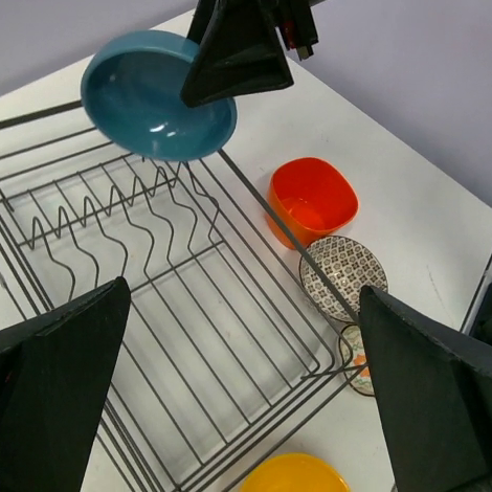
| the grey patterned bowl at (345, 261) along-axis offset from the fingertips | 0.238 metres |
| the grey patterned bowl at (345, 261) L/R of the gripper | Right |
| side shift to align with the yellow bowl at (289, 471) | 0.035 metres to the right |
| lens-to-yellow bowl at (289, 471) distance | 0.393 metres |
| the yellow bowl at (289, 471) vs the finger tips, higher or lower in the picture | Lower |
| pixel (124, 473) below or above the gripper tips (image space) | Below |
